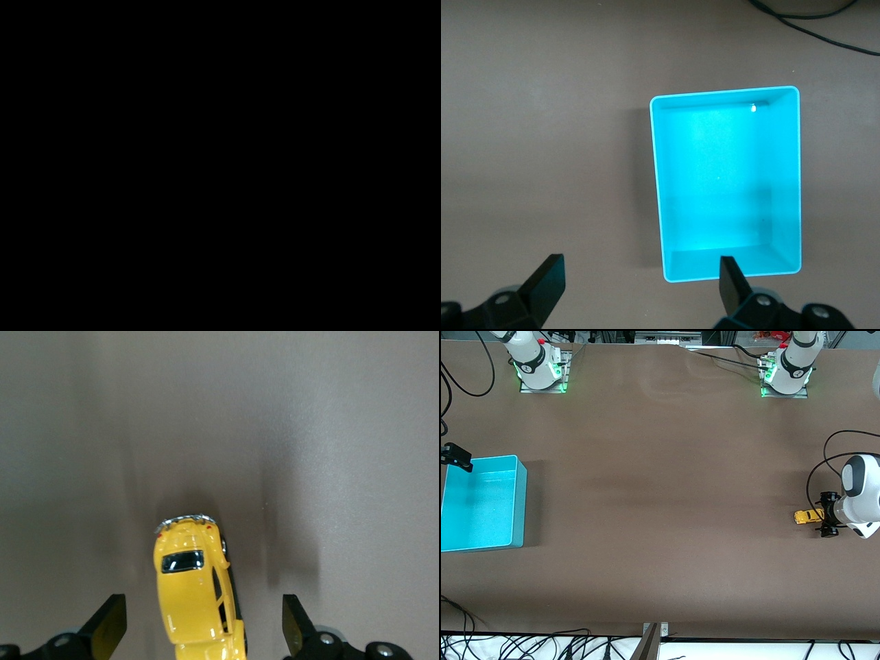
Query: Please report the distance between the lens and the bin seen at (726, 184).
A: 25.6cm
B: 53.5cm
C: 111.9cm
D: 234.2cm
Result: B
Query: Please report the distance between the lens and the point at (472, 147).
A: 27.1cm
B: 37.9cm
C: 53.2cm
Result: C
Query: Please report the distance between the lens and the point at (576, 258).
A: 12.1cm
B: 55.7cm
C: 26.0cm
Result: B
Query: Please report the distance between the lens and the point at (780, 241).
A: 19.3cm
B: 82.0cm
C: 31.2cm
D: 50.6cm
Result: D
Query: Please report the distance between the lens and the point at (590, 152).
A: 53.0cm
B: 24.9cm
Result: A
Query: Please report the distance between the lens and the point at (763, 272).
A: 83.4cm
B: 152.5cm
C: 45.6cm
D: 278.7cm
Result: C
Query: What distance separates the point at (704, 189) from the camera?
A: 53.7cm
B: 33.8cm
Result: A
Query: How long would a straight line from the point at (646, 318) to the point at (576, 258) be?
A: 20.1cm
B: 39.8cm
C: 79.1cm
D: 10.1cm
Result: A
